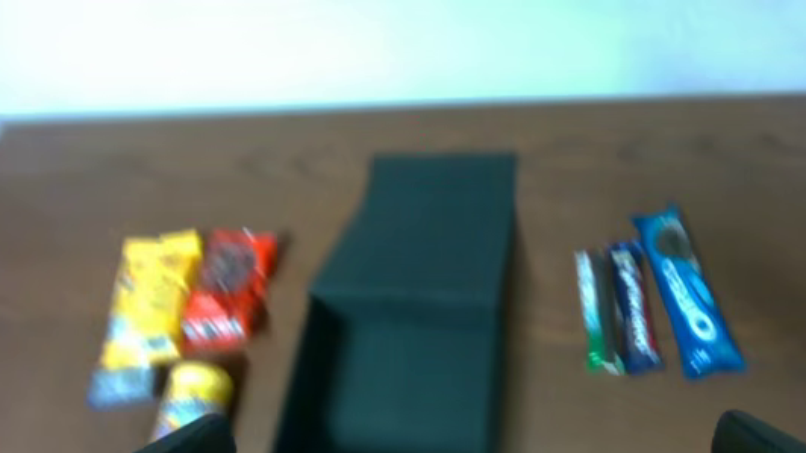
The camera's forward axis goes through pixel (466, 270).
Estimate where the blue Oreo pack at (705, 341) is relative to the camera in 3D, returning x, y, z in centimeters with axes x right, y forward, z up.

[22.8, 46.7, -6.8]

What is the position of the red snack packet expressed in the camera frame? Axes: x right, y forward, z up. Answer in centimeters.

[-28.2, 57.5, -3.6]

